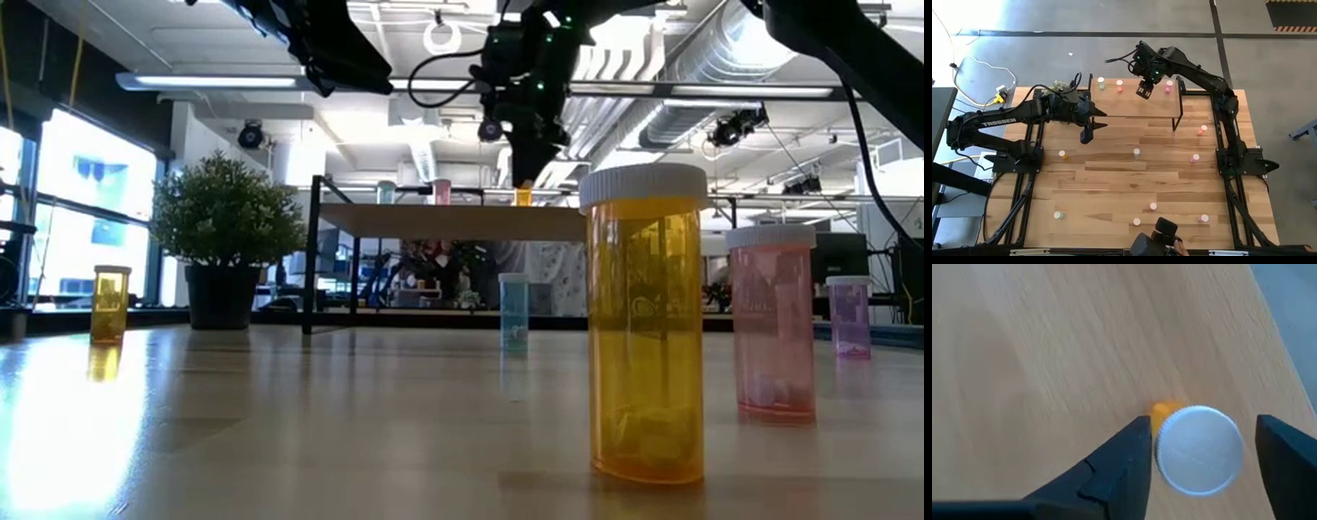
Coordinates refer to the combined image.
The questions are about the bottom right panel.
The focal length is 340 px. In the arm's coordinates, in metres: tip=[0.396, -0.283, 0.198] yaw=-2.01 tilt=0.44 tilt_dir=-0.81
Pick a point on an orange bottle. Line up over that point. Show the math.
Orange bottle: pixel (1195, 448)
Spot straight below the gripper: (1209, 428)
Offset right in the picture ≈ -0.006 m
Offset up in the picture ≈ -0.005 m
Picture right, in the arm's axes = (cos(yaw), sin(yaw)) = (cos(-2.01), sin(-2.01)) = (-0.425, -0.905)
Picture up, in the arm's axes = (-sin(yaw), cos(yaw)) = (0.905, -0.425)
Move = offset right · picture right + offset up · picture up = -0.006 · (-0.425, -0.905) + (-0.005) · (0.905, -0.425) = (-0.002, 0.008) m
New position = tip + move = (0.396, -0.283) + (-0.002, 0.008) = (0.394, -0.275) m
Length of the move = √((-0.002)² + 0.008²) = 0.008 m
Lined up before the move (within 0.02 m)? 0.008 < 0.02, so yes
